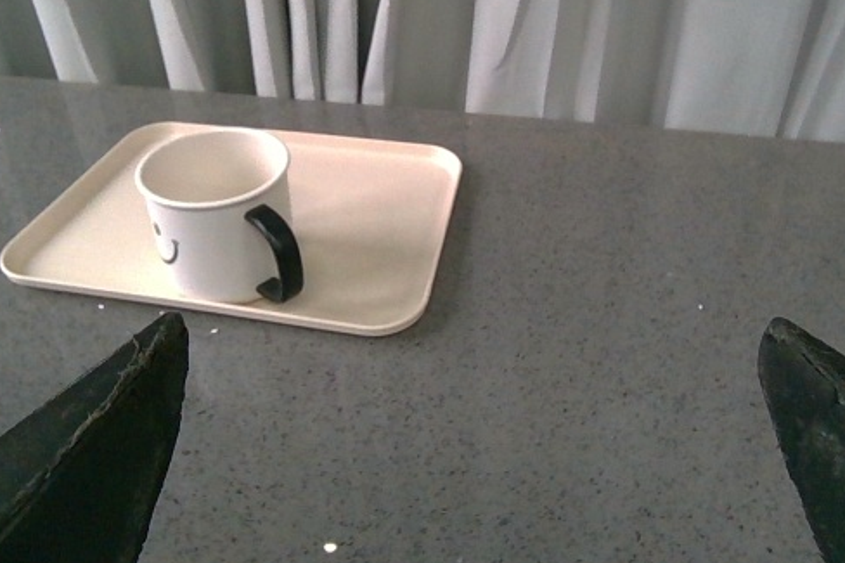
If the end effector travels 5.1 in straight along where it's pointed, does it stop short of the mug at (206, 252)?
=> yes
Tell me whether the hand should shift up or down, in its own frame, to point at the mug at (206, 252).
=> down
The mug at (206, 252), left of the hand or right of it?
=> left
